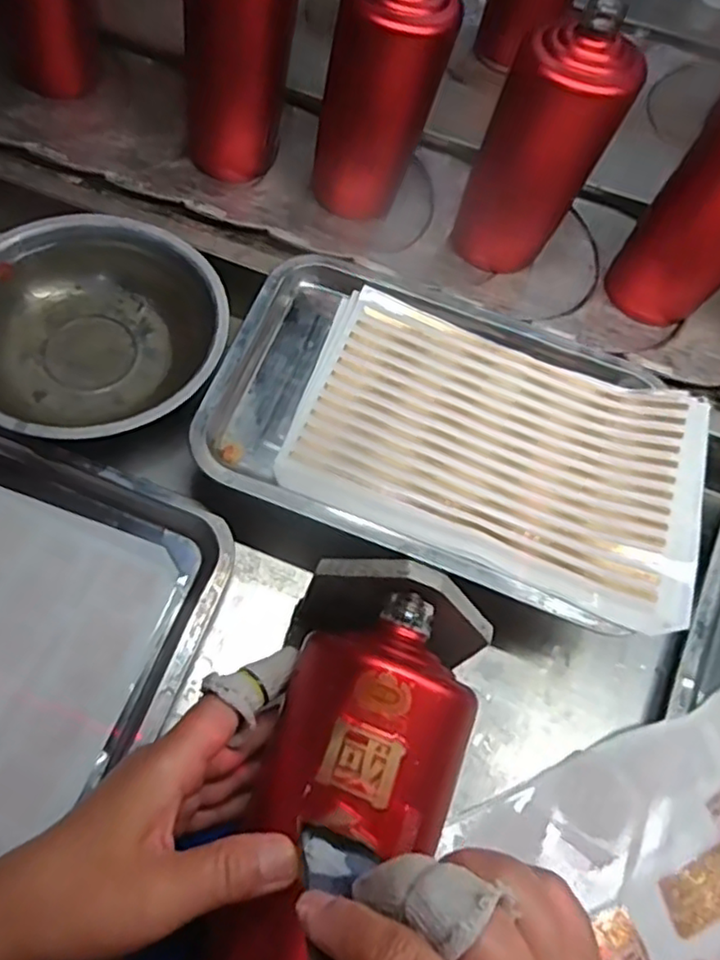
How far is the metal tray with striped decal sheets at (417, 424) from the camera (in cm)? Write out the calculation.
Edges: (222, 358), (700, 542)
Actual size ≈ 34.6 cm
Size in the image = √((700 − 222)² + (542 − 358)²) = 512 px
Focal length ≈ 660 px
Depth = focal length × actual size ÷ size in the image = 660 × 34.6 ÷ 512 = 44.6 cm
